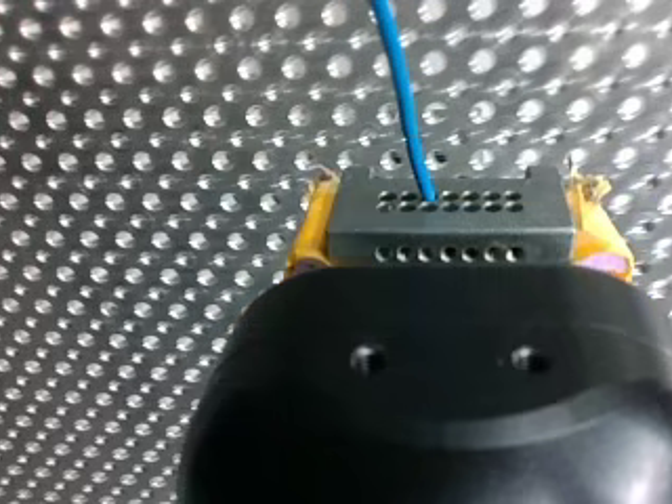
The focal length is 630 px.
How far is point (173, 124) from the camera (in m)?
0.289
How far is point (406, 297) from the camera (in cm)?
8.7
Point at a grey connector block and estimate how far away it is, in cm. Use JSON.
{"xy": [496, 221], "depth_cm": 11.9}
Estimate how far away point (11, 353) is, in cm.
36.1
